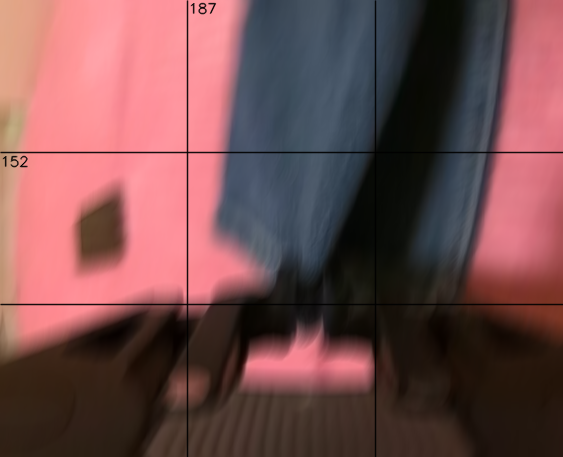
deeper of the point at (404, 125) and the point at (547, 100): The point at (404, 125)
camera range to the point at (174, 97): 35.0 cm
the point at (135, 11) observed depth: 43.1 cm
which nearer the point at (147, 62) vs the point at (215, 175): The point at (215, 175)
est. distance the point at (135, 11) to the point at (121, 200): 23.4 cm
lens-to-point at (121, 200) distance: 42.8 cm
